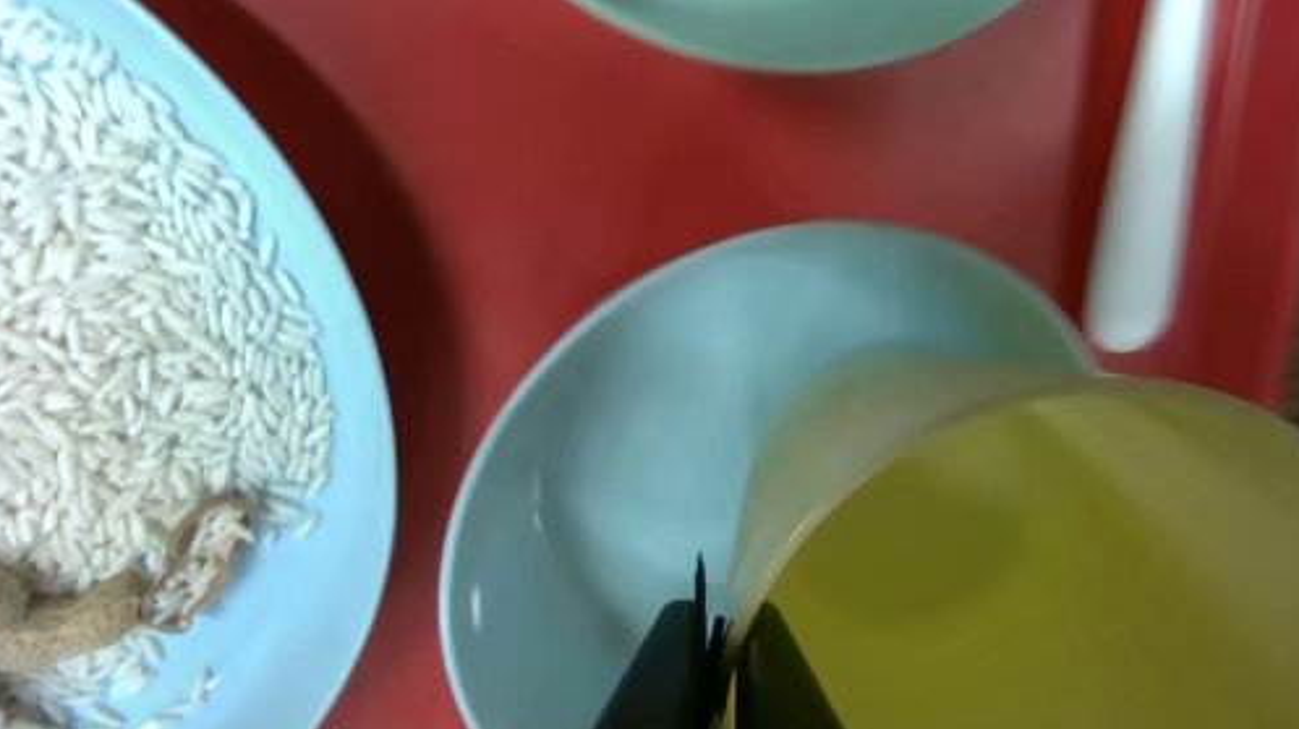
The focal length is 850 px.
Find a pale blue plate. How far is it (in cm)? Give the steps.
Pixel: (602, 495)
Edges: (444, 648), (962, 245)
Size in pixels = √((962 - 444)² + (648 - 245)²) = 656 px
True size ≈ 13.0 cm
Depth = focal length · true size / size in pixels = 850 · 13.0 / 656 = 16.8 cm
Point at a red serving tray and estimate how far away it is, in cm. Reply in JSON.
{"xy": [526, 158], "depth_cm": 15.6}
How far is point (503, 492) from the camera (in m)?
0.162
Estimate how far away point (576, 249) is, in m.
0.162
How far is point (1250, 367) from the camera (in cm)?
20.1
